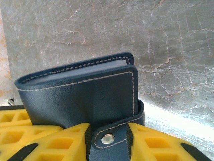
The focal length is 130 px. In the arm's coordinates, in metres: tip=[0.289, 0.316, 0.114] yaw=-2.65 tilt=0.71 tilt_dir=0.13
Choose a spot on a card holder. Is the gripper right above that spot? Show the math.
Card holder: at (80, 97)
Where the gripper would land: (108, 128)
Offset right in the image: about -0.010 m
Offset up in the image: about 0.027 m
Image right, in the arm's axes = (cos(yaw), sin(yaw)) = (cos(-2.65), sin(-2.65)) = (-0.882, -0.472)
Image up, in the arm's axes = (-sin(yaw), cos(yaw)) = (0.472, -0.882)
Move = offset right * image right + offset up * image up = -0.010 * (-0.882, -0.472) + 0.027 * (0.472, -0.882) = (0.022, -0.019) m
New position = tip + move = (0.289, 0.316) + (0.022, -0.019) = (0.311, 0.297) m
Length of the move = sqrt(0.022^2 + (-0.019)^2) = 0.029 m
Lined up (within 0.02 m)? 0.029 >= 0.02, so no
